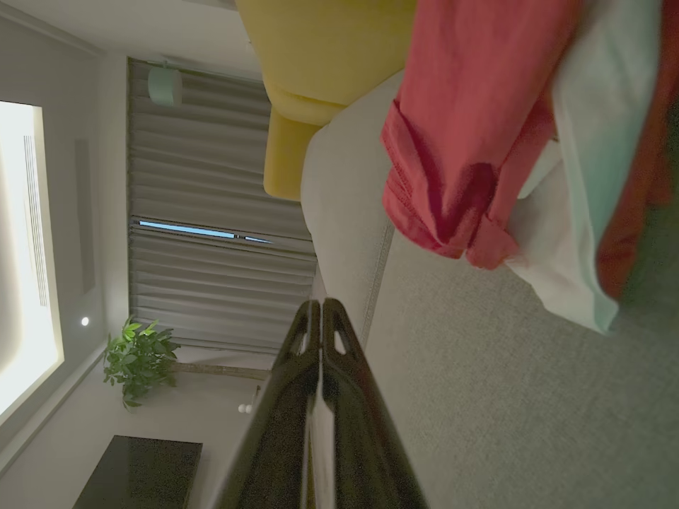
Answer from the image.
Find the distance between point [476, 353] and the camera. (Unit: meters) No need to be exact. 0.20 meters.
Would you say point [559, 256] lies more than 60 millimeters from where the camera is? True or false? true
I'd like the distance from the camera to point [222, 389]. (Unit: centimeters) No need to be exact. I'd say 336 centimeters.
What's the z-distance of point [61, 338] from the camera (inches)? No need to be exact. Its depth is about 106 inches.
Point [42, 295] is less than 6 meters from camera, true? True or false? true
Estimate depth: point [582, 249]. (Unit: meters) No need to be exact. It's roughly 0.11 meters from the lens.
